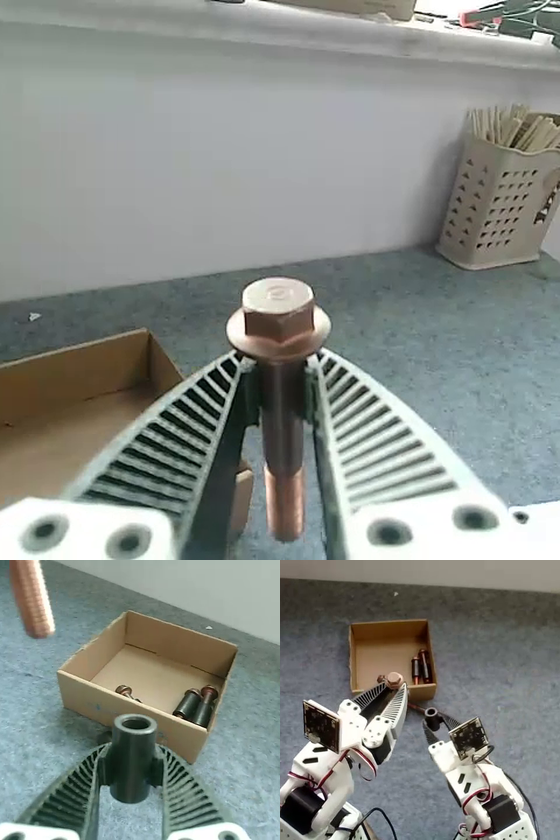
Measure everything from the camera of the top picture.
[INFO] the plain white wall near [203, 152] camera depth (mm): 503
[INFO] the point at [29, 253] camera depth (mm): 475
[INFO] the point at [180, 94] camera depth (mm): 465
